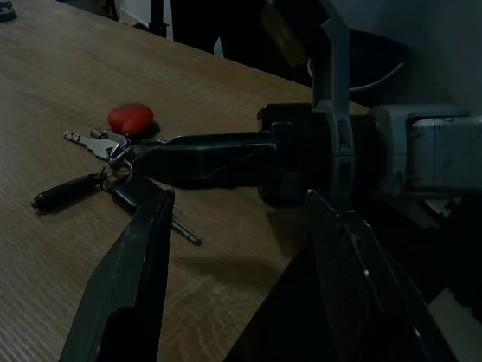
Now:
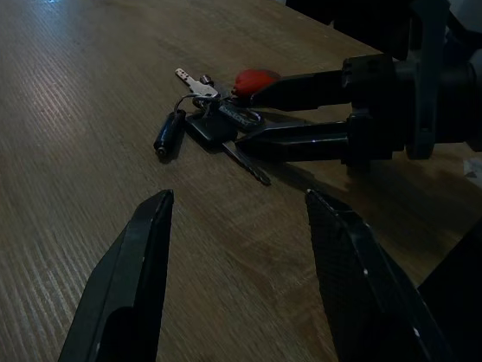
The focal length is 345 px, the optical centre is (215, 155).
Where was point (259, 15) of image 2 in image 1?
[130, 49]
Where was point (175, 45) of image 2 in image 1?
[41, 96]
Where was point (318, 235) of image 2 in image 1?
on the gripper
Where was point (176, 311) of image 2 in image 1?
out of view
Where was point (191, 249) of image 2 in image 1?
[56, 307]
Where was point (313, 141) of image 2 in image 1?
moved
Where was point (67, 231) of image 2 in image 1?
out of view
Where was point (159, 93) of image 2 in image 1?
[23, 151]
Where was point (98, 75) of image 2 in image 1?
out of view
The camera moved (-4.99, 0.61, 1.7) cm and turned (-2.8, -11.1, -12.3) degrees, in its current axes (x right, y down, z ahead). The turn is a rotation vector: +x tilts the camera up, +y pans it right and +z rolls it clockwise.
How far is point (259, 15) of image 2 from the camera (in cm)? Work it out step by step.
Match in image 1: (130, 49)
Lens distortion: small
With the camera's turn undone = (130, 49) rotated by (2.8, 11.1, 12.3) degrees = (223, 24)
Disparity in x = 223 - 259 = -36 px
Pixels from centre = 223 - 215 = 8 px
Depth = (focal length * move right - pixels from centre * move ahead) / disparity = (345 * (-4.99) - 8 * 1.7) / (-36) = (-1721.55 - 13.6) / (-36) = -1735.15 / (-36) = 48.2 cm
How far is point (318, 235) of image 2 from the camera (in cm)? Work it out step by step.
Match in image 1: it moves with the camera, so can't triangulate
Depth ≈ 10.0 cm
